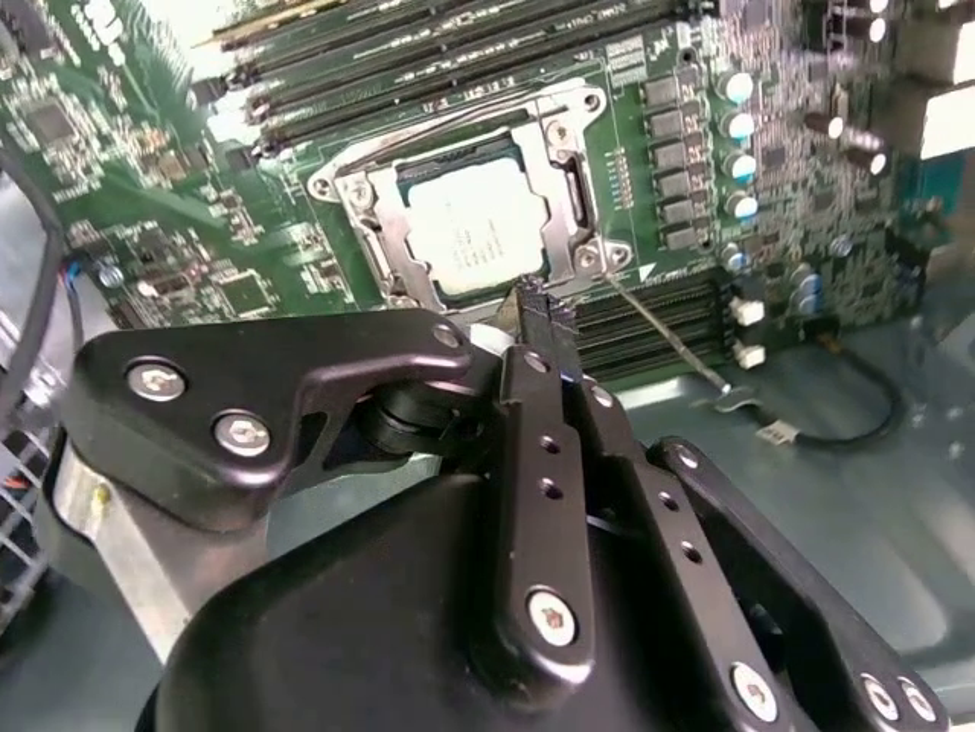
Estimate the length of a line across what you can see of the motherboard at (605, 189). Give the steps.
Physical span ≈ 30.3 cm
Endpoints: (47, 189), (922, 189)
Apparent span = 922 - 47 = 875 px
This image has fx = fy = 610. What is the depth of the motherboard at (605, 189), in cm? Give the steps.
Distance = focal length · physical span / apparent span = 610 · 30.3 / 875 = 21.1 cm
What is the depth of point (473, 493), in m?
0.09
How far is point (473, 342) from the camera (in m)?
0.13
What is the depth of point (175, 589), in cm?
6.3
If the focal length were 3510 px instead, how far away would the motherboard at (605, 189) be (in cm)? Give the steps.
Distance = focal length · physical span / apparent span = 3510 · 30.3 / 875 = 121.5 cm
